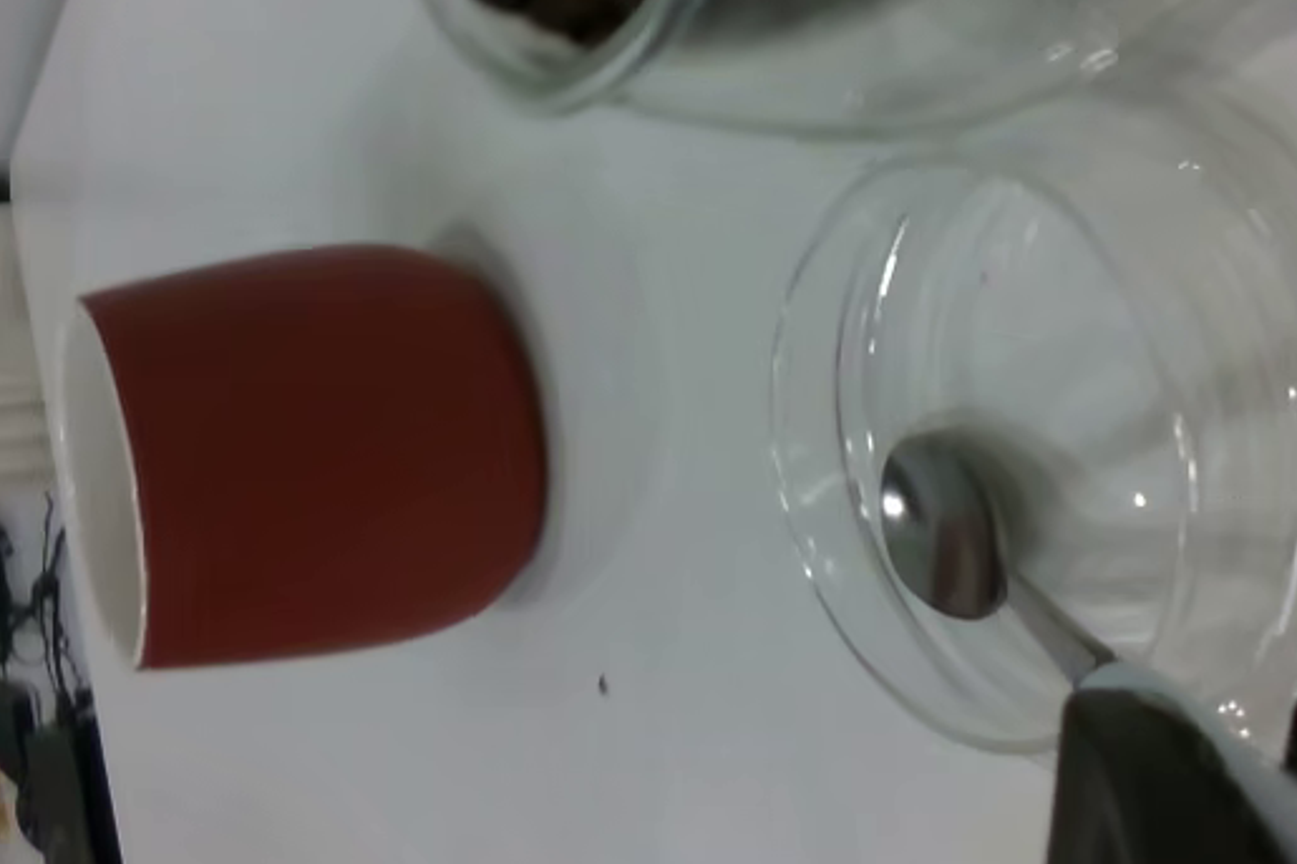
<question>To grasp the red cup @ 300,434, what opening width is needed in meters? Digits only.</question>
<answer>0.113</answer>
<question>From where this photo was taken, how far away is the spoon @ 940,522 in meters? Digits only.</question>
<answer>0.211</answer>
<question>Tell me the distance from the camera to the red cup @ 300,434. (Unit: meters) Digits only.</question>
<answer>0.305</answer>
